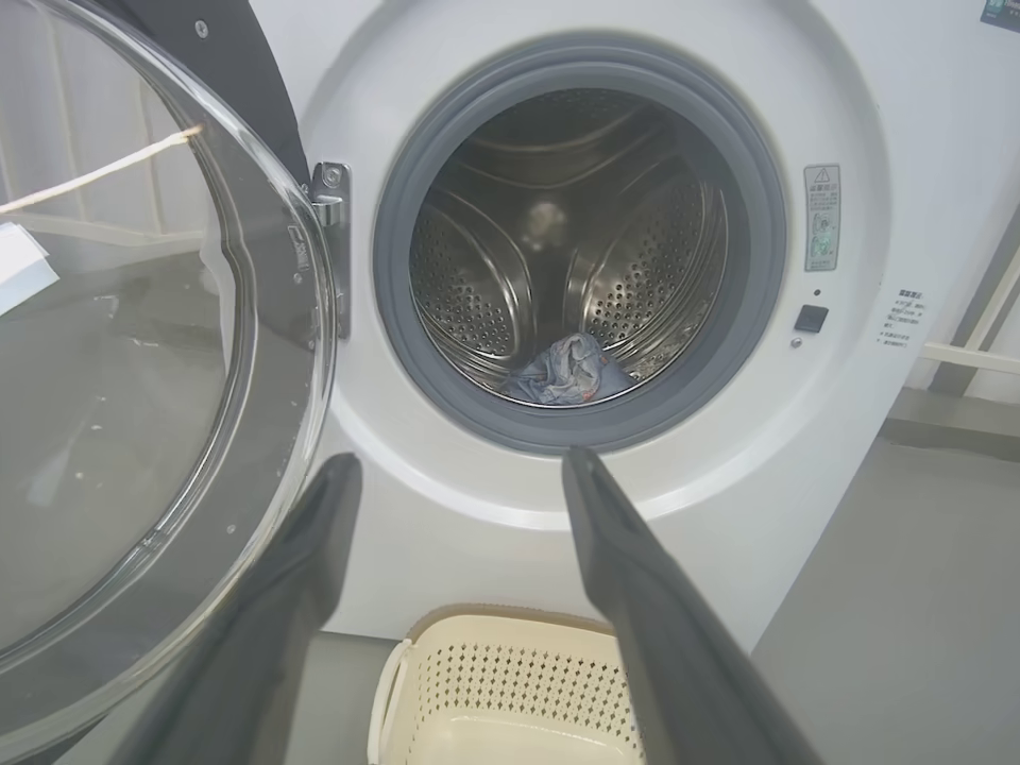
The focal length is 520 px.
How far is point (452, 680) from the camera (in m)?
0.503
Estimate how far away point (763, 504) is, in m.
0.468
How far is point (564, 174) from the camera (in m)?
0.615
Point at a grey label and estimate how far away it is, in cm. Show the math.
Position in the image: (822, 218)
Edges: (821, 165), (821, 271)
Apparent size = 271 − 165 = 106 px
Real size ≈ 7.9 cm
Depth = focal length × real size / apparent size = 520 × 7.9 / 106 = 38.8 cm
